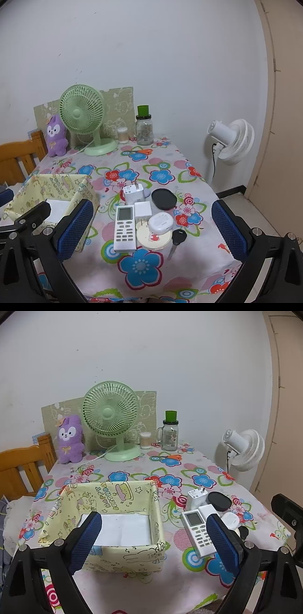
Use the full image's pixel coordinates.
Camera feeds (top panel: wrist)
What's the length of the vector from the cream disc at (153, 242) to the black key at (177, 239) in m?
about 0.051 m
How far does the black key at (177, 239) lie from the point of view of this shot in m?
about 0.250 m
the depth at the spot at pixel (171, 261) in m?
about 0.207 m
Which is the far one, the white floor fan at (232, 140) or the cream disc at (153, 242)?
the white floor fan
